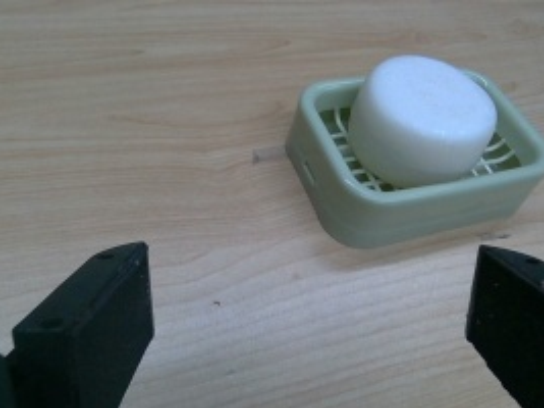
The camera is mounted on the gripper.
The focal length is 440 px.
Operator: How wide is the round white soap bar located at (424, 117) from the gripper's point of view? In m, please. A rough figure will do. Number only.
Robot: 0.06
